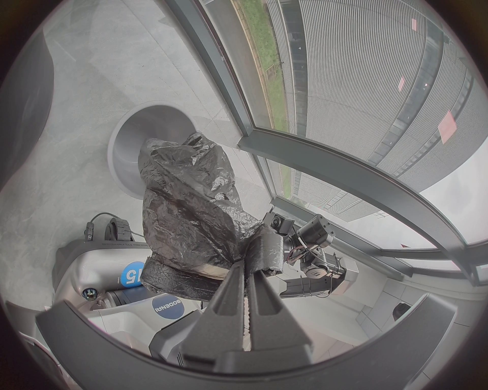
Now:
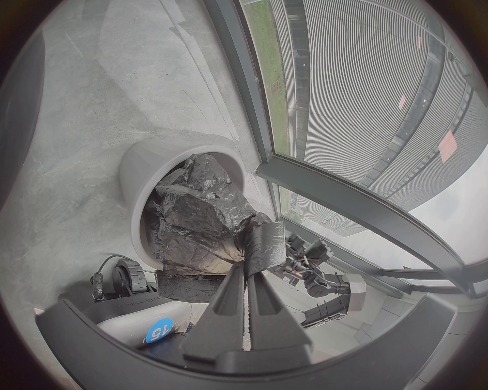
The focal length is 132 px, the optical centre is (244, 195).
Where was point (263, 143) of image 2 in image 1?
[240, 116]
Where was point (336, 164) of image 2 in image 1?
[312, 130]
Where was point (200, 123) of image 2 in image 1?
[174, 100]
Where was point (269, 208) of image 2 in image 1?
[261, 187]
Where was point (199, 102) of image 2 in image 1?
[171, 83]
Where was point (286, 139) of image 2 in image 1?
[263, 111]
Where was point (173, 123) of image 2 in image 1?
[151, 101]
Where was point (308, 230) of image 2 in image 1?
[304, 210]
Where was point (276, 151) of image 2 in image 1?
[257, 124]
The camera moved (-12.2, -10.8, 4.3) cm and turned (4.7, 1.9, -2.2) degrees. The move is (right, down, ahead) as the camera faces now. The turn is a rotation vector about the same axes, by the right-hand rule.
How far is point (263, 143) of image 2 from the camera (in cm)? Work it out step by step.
Same point in image 1: (240, 116)
Lens distortion: too large to triangulate
Depth by eye ≈ 61.0 cm
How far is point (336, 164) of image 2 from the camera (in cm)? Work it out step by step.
Same point in image 1: (312, 130)
Lens distortion: too large to triangulate
Depth by eye ≈ 56.1 cm
